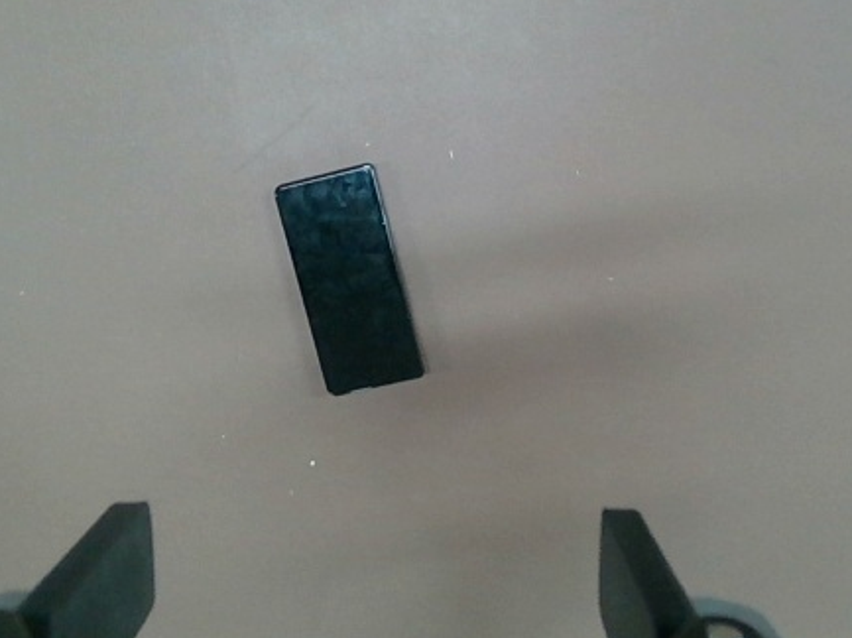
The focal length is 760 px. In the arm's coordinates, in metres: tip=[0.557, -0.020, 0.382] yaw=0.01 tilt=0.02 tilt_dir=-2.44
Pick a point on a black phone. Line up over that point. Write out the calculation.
Black phone: pixel (335, 221)
Spot straight below the gripper: (420, 264)
Error right in the image ≈ -0.060 m
Error up in the image ≈ 0.033 m
Image right, in the arm's axes = (cos(yaw), sin(yaw)) = (cos(0.01), sin(0.01)) = (1.000, 0.010)
Image up, in the arm's axes = (-sin(yaw), cos(yaw)) = (-0.010, 1.000)
Move = error right × image right + error up × image up = -0.060 × (1.000, 0.010) + 0.033 × (-0.010, 1.000) = (-0.060, 0.032) m
New position = tip + move = (0.557, -0.020) + (-0.060, 0.032) = (0.497, 0.012) m
Distance to move = √((-0.060)² + 0.032²) = 0.068 m
Lined up already (within 0.02 m)? 0.068 ≥ 0.02, so no
